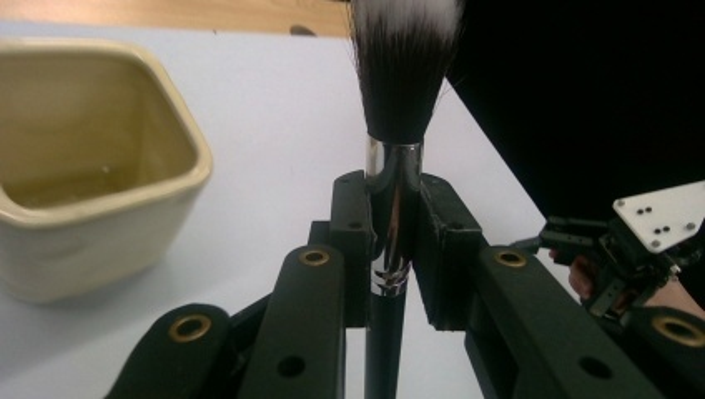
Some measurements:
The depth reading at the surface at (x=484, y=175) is 53.5 cm.
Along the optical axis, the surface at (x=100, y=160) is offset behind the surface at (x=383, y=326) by 10.6 cm.
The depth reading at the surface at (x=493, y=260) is 7.3 cm.
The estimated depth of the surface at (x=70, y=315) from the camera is 19.7 cm.
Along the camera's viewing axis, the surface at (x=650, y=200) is 31.2 cm out.
